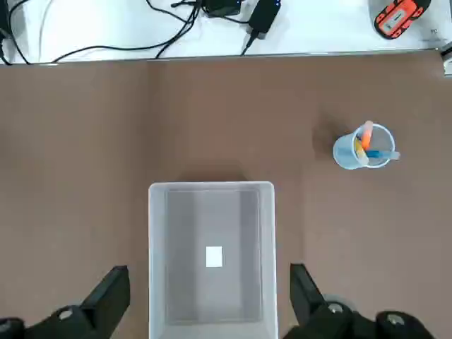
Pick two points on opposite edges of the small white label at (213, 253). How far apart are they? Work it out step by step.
True size ≈ 4.5 cm
Edge pixels: (213, 246), (213, 267)
Size in the image = 267 − 246 = 21 px
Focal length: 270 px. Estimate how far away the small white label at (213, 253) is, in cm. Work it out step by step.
Depth = focal length × true size ÷ size in the image = 270 × 4.5 ÷ 21 = 57.9 cm
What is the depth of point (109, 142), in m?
0.619
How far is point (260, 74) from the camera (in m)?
0.645
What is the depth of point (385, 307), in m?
0.609
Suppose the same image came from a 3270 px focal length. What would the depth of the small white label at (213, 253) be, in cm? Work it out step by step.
Depth = focal length × true size ÷ size in the image = 3270 × 4.5 ÷ 21 = 700.7 cm
